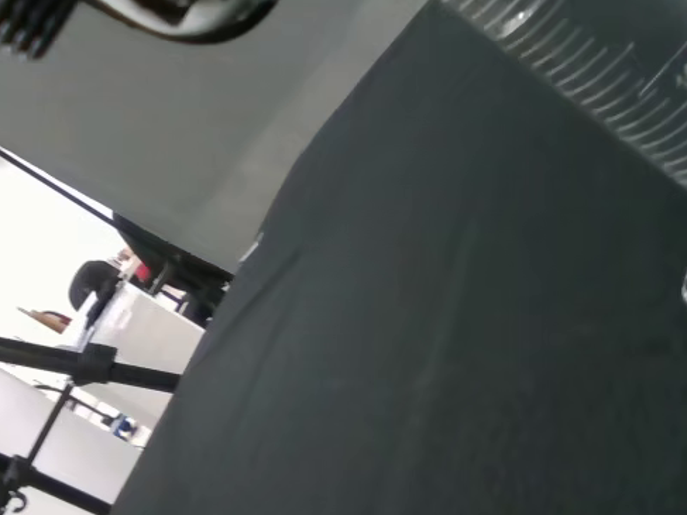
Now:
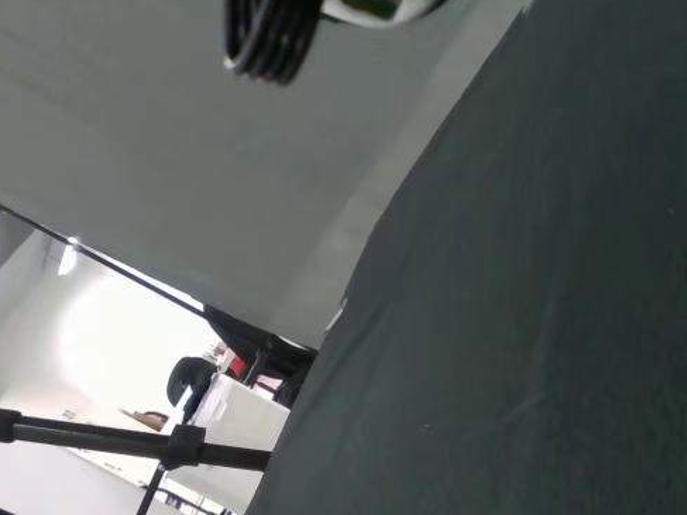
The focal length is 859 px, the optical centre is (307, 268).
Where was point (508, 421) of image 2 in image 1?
[406, 393]
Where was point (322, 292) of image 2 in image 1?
[233, 212]
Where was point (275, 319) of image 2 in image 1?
[185, 235]
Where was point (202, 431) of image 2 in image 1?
[113, 350]
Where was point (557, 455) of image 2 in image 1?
[444, 432]
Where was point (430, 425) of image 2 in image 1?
[337, 382]
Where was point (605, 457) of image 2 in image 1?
[481, 442]
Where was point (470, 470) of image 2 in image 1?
[369, 431]
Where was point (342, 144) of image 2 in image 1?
[266, 67]
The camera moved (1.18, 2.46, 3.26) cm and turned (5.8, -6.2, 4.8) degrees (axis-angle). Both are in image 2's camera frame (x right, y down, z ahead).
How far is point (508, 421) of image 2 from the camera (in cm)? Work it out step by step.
Same point in image 1: (406, 393)
Lens distortion: small
Corrected for the turn = (406, 393) rotated by (-5.8, 6.2, -4.8) degrees = (519, 474)
Disparity in y = 474 - 421 = 53 px
Pixels from centre = 474 - 268 = 206 px
Depth = (focal length × move down - pixels from centre × move ahead) / disparity = (859 × 2.46 - 206 × 3.26) / 53 = (2113.14 - 671.56) / 53 = 1441.58 / 53 = 27.2 cm
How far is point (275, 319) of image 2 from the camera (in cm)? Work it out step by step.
Same point in image 1: (185, 235)
Lens distortion: small
Corrected for the turn = (185, 235) rotated by (-5.8, 6.2, -4.8) degrees = (280, 328)
Disparity in y = 328 - 319 = 9 px, too small to triangulate
Depth ≈ 244.6 cm
